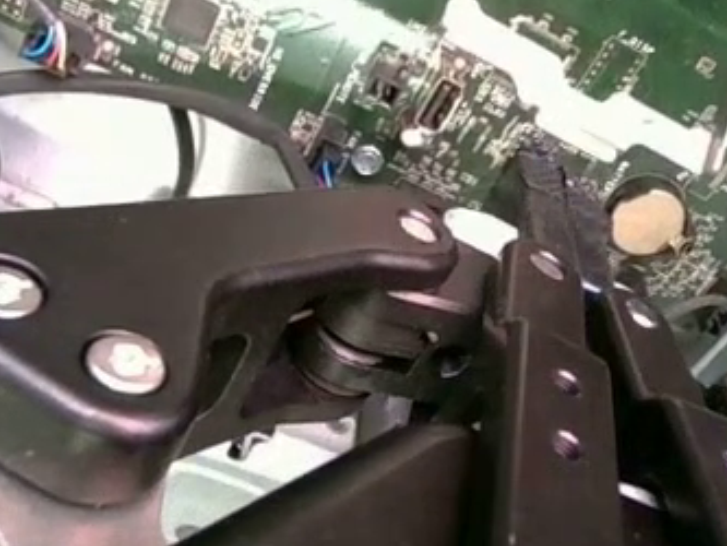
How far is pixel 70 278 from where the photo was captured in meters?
0.079

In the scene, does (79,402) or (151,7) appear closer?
(79,402)

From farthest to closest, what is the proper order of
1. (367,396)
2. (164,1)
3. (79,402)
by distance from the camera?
(164,1) → (367,396) → (79,402)

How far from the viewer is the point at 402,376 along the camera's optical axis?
0.112 metres

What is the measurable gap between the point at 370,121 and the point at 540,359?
132 mm

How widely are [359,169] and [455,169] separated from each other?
2.4cm

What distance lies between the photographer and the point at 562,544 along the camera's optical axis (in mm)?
68

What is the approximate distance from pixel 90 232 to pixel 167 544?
3.1cm

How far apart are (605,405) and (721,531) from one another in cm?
1.8

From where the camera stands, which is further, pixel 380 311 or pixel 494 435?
pixel 380 311

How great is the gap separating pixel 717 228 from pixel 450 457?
0.167 metres

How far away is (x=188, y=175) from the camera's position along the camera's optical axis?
0.764 feet

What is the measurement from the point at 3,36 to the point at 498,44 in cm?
12.2

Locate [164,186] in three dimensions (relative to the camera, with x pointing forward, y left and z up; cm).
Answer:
(24.7, 5.4, 2.4)

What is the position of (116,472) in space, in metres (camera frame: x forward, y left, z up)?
(0.071, 0.019, -0.016)

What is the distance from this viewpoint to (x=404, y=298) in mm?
108

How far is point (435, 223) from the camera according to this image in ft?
0.387

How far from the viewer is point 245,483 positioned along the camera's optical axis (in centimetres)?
17.3

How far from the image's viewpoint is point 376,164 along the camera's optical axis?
0.221m

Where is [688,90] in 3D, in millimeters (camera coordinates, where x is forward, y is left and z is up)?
(203, -79, 45)

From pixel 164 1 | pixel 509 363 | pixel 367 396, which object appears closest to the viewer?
pixel 509 363

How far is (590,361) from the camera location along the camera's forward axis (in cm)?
9.8

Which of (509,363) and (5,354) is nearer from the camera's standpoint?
(5,354)
